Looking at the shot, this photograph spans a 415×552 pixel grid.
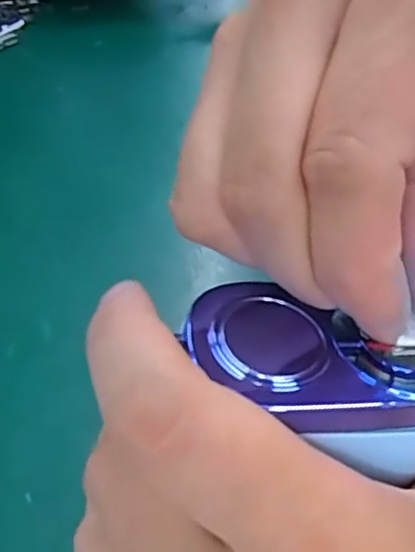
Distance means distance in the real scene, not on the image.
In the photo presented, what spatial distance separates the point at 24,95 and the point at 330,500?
30.3 cm

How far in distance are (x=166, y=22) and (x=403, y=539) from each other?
346 mm

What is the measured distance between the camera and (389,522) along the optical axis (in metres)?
0.11

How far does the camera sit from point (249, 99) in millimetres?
119

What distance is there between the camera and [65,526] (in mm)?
235

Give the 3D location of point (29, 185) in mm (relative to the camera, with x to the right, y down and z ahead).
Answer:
(-90, -48, 311)

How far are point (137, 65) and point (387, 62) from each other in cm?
27.6

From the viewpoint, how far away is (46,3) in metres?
0.38

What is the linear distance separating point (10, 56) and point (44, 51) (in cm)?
2.0

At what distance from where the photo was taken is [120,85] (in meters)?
0.34

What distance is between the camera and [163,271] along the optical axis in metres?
0.28

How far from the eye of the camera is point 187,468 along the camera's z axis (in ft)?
0.35

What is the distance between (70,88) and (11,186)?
2.93 inches

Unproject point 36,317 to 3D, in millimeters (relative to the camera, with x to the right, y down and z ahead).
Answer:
(-73, 16, 272)

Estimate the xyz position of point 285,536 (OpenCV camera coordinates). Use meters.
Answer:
(0.014, 0.044, 0.106)

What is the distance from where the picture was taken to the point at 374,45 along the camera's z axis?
4.10 inches

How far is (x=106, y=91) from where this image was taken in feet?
1.13
